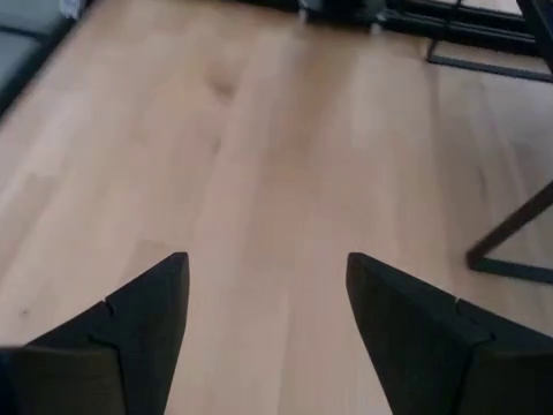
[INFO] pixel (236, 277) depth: 31.7 cm
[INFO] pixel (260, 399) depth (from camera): 27.0 cm
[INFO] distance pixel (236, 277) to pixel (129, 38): 35.4 cm
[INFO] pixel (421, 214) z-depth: 38.8 cm
